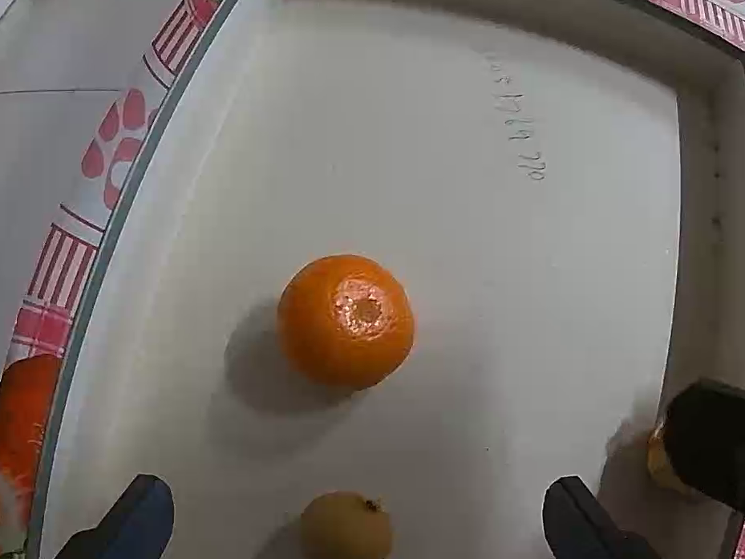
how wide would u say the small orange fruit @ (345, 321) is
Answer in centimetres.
3.7 cm or so.
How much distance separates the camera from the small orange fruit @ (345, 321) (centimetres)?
12.7 cm, roughly.
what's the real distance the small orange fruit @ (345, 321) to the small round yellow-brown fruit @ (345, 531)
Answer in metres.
roughly 0.058 m
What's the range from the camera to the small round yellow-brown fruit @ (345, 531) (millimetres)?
Approximately 130 mm.
